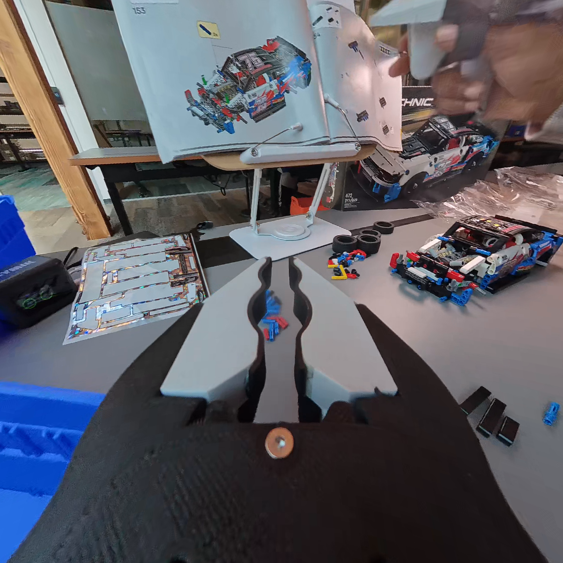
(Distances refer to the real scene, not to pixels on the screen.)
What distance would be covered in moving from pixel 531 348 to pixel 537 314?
0.076 metres

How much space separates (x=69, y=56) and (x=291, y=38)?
367.1cm

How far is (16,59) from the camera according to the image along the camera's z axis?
149.5cm

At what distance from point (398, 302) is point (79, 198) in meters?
2.555

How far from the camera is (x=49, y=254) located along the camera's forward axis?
43.6 cm

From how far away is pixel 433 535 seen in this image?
0.128 feet

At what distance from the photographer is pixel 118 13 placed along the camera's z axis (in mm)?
283

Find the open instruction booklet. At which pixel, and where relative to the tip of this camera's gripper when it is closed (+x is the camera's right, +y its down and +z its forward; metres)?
(231,79), offset (-0.067, -0.260, 0.168)

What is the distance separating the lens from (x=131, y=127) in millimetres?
3034

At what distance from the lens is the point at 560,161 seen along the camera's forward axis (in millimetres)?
2308

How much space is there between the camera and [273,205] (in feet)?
7.053

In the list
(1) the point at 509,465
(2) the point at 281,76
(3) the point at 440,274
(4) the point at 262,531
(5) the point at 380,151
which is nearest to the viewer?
(4) the point at 262,531

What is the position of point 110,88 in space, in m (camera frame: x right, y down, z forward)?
(-1.961, -2.214, 2.716)

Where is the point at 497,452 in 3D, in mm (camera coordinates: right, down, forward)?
(157, 124, 172)

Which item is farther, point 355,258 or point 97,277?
point 355,258

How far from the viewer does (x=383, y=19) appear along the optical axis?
0.222 meters

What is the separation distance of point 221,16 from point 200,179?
168.08 inches

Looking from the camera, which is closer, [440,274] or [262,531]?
[262,531]
